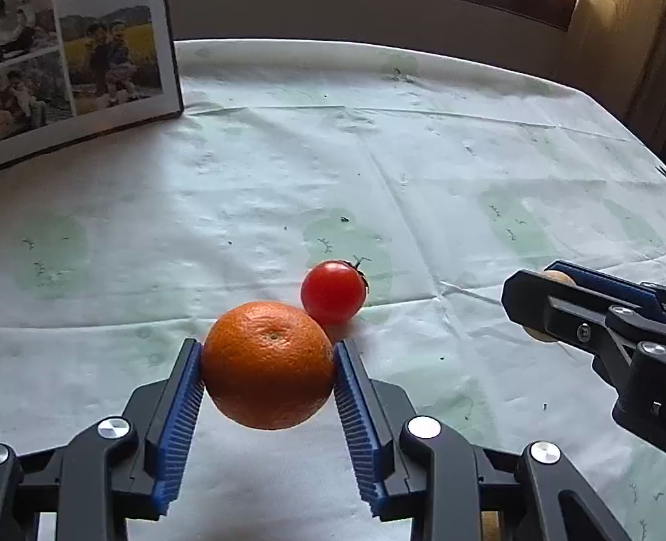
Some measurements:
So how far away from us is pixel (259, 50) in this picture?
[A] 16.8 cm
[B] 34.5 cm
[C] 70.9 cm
B
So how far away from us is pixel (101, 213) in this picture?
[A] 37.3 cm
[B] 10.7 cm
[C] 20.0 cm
C
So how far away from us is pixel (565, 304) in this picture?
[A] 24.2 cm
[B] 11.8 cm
B
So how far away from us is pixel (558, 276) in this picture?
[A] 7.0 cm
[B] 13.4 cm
B
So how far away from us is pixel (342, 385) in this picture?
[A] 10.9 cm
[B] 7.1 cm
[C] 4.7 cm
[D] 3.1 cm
A
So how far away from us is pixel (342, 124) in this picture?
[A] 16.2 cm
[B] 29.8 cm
B
